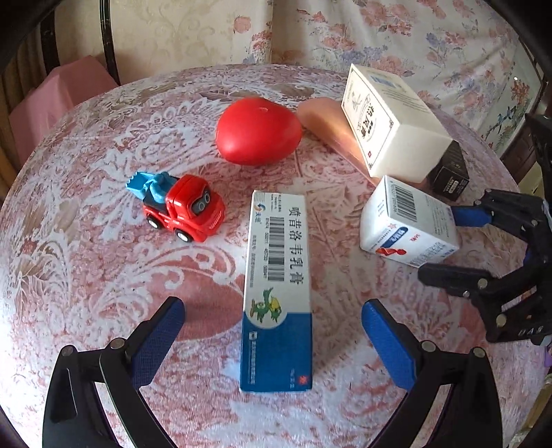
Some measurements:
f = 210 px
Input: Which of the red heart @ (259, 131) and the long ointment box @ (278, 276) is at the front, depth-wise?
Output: The long ointment box.
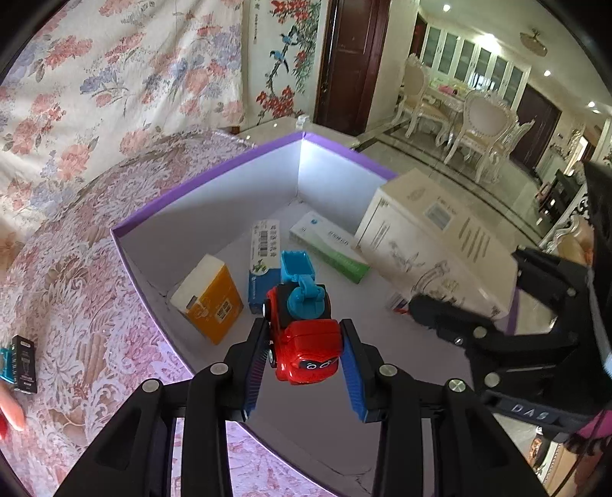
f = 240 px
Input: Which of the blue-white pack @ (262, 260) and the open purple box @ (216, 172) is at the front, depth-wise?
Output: The open purple box.
